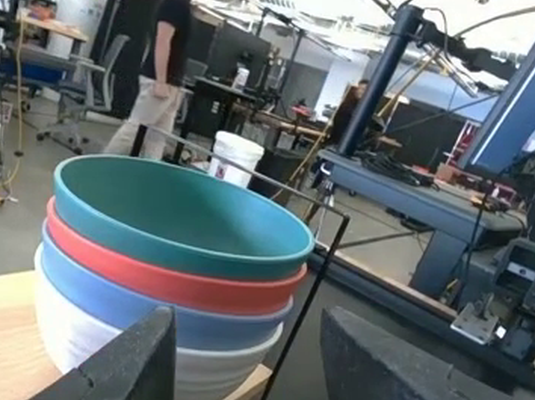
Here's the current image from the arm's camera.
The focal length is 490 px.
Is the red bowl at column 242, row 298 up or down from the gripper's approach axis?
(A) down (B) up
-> (A) down
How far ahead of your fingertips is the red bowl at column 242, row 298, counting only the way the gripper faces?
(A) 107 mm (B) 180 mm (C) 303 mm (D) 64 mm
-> (A) 107 mm
